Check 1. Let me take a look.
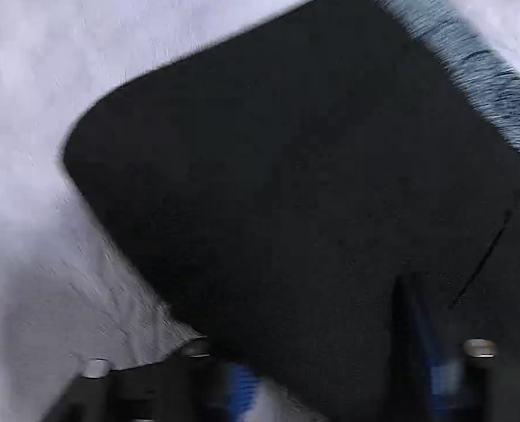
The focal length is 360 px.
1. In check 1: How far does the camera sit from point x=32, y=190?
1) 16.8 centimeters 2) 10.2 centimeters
2
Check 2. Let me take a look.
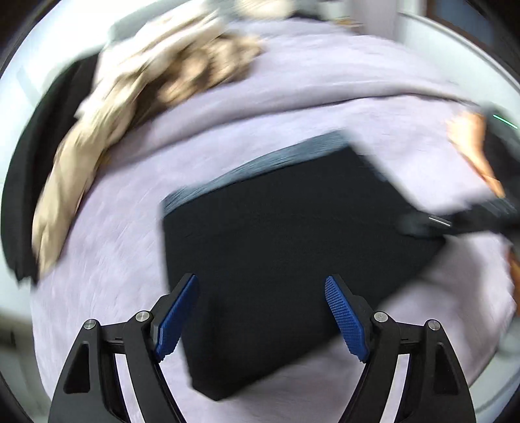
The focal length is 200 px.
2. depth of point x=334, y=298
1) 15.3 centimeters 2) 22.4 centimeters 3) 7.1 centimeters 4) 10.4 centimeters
4
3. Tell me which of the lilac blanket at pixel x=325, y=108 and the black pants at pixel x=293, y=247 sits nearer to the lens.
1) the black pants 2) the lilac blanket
1
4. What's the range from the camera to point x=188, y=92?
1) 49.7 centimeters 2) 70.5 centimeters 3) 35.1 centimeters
3
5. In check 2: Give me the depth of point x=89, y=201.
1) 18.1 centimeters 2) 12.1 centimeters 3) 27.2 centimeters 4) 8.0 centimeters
3
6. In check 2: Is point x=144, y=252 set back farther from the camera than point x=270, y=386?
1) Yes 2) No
1
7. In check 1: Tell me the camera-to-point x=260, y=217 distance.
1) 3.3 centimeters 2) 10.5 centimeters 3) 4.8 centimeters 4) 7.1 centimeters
2
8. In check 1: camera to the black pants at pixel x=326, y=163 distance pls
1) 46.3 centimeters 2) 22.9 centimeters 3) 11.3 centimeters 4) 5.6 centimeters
3
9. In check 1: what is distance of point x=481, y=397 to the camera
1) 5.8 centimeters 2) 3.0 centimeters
1
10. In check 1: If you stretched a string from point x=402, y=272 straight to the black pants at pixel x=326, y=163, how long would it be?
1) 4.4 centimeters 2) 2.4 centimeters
1
